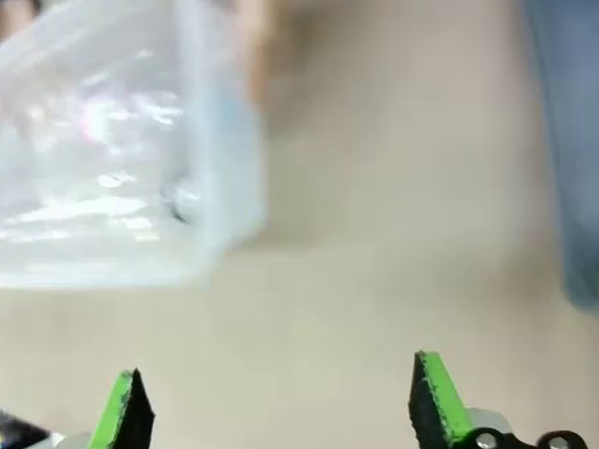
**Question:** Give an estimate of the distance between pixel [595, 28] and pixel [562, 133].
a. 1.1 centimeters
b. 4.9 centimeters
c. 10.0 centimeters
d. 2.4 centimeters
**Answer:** c

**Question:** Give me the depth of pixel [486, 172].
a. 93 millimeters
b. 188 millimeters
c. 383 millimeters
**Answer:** c

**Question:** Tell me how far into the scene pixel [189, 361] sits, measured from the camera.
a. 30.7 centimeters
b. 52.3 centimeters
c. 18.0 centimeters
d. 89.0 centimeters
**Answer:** b

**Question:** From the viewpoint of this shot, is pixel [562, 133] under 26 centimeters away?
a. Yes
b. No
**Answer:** b

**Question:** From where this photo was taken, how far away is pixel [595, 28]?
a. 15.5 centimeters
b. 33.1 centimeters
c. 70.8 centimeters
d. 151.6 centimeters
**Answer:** b

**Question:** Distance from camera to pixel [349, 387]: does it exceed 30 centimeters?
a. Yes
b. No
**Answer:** a

